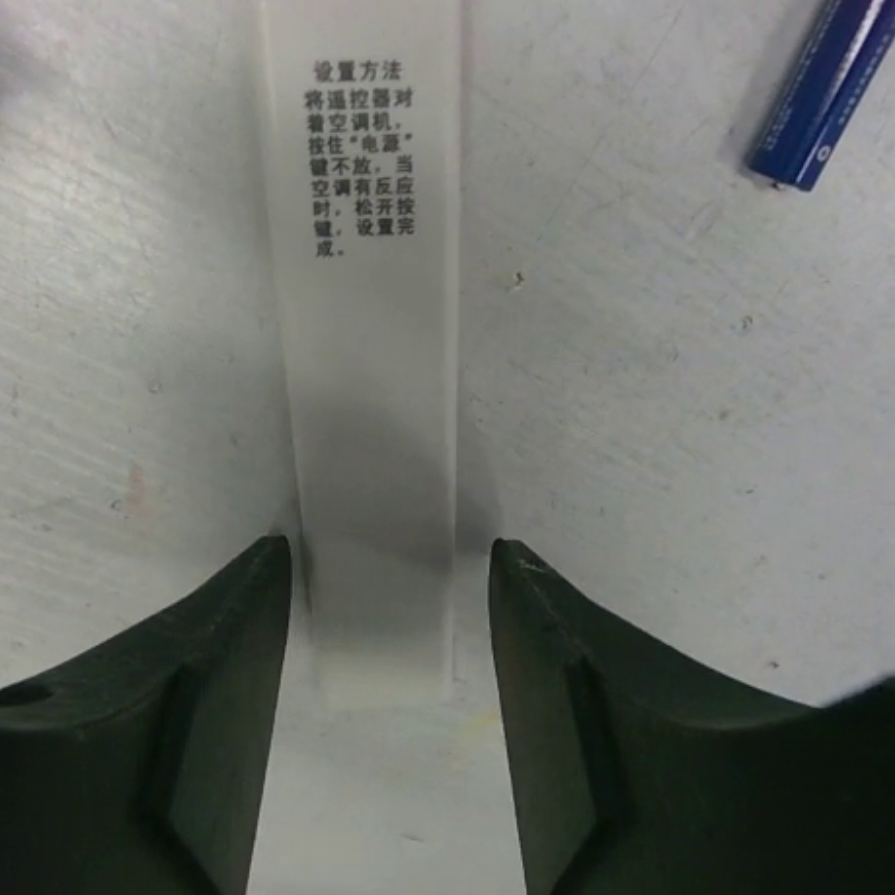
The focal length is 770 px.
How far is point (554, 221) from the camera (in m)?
0.121
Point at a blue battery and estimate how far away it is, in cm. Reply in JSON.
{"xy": [858, 24], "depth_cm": 10.4}
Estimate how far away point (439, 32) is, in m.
0.103
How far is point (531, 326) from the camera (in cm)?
13.0
